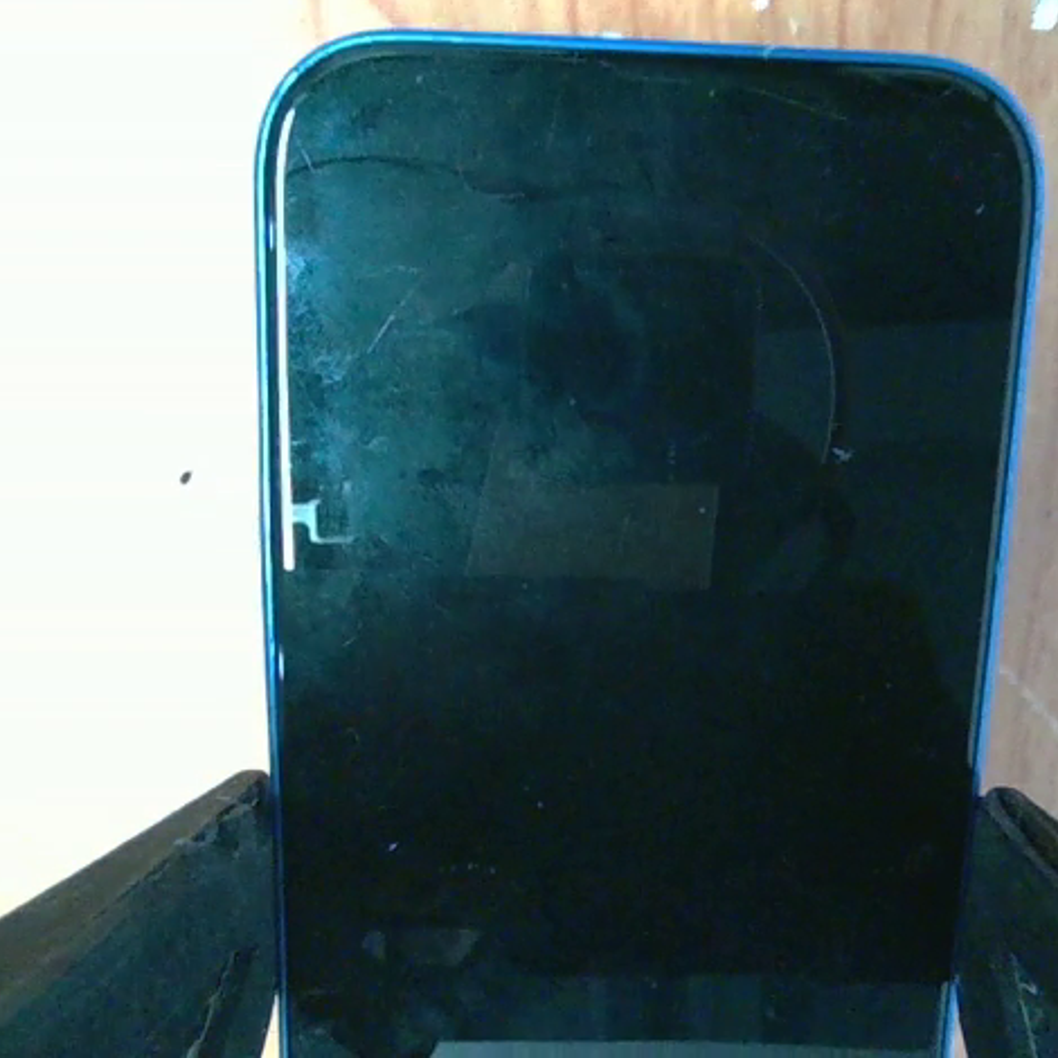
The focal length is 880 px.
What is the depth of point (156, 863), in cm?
7.1
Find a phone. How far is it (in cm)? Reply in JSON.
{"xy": [644, 332], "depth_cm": 8.0}
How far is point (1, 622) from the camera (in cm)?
10.4
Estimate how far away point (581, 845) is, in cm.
8.7
